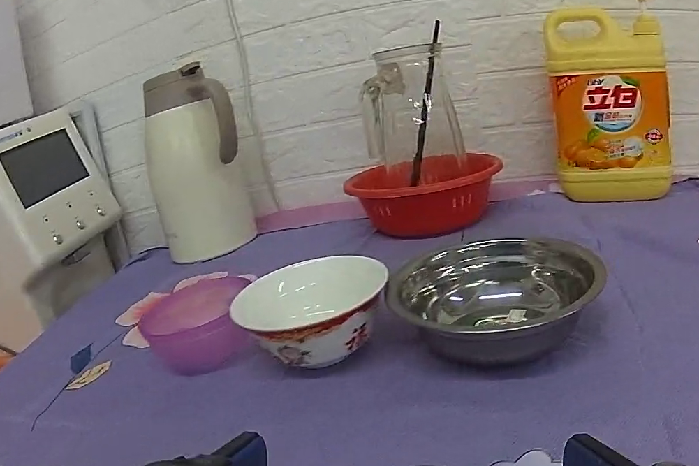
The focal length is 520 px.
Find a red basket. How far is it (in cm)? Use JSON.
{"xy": [450, 200], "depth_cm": 54.2}
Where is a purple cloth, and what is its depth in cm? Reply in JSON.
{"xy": [690, 364], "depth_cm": 28.5}
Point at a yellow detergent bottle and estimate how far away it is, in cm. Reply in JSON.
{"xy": [609, 86], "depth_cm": 52.6}
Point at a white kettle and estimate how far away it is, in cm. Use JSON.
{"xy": [202, 200], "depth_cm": 62.1}
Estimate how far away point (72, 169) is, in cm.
66.4
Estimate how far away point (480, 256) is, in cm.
38.5
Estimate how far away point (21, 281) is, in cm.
58.4
